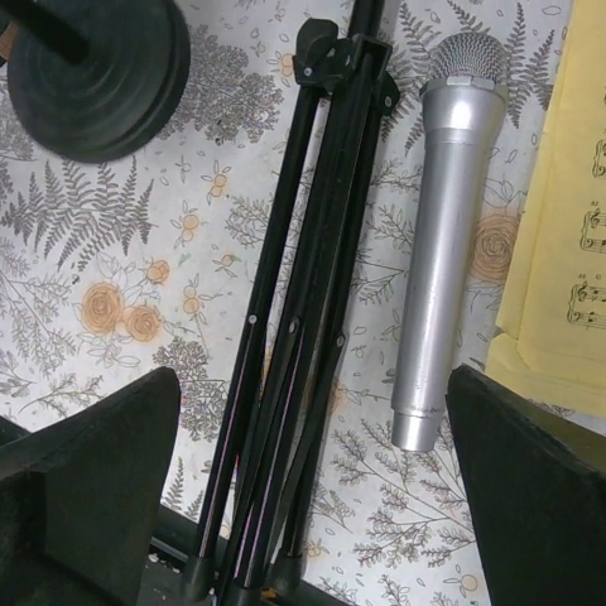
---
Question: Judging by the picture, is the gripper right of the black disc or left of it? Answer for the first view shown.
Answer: right

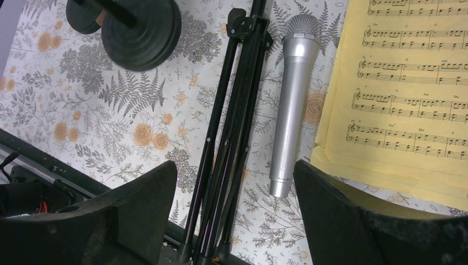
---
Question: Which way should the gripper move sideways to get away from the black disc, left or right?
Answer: right

